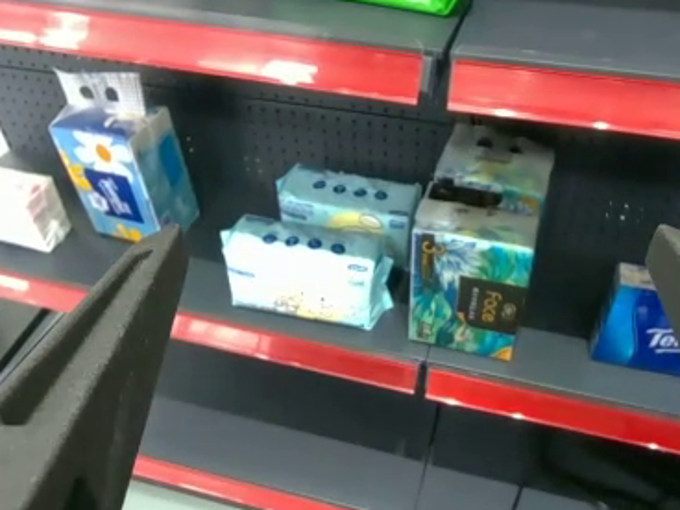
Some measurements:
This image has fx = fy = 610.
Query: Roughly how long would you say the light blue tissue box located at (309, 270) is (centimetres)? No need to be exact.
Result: Approximately 20cm.
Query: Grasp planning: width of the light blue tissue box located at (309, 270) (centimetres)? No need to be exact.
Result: Approximately 12cm.
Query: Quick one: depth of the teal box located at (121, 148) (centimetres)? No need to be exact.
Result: Approximately 77cm.
